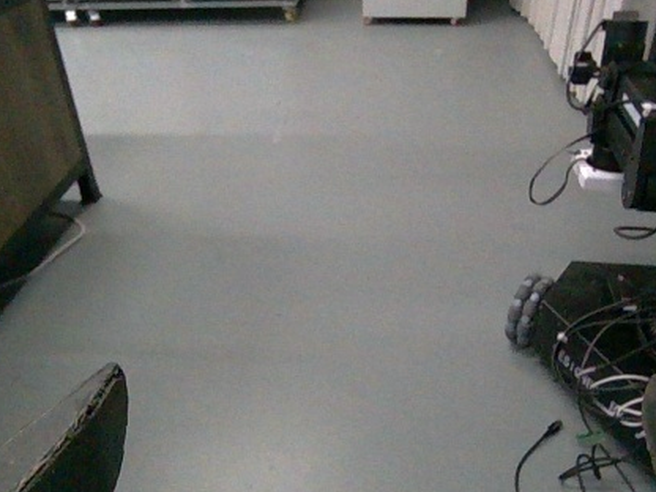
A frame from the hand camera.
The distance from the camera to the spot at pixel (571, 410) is 107.9 centimetres.
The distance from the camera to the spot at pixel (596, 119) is 97.7 centimetres.
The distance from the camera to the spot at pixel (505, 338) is 125.3 centimetres.
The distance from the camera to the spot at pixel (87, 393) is 8.9 centimetres.
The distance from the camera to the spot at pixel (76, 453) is 8.2 centimetres.
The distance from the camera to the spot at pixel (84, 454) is 8.4 centimetres.
